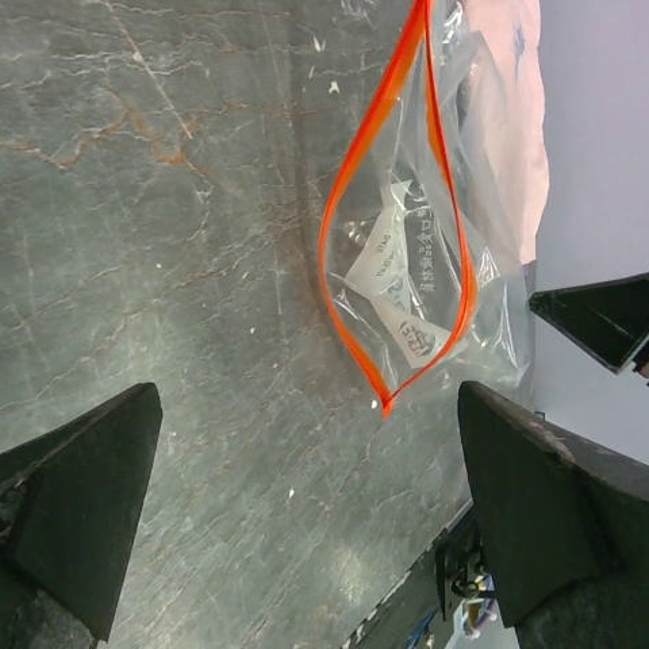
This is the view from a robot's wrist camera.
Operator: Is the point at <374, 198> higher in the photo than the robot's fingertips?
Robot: yes
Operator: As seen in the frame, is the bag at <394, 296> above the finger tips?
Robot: yes
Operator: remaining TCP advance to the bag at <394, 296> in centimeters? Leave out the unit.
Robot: 13.3
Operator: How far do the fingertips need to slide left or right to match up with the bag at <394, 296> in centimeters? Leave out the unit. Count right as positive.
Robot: +5.1
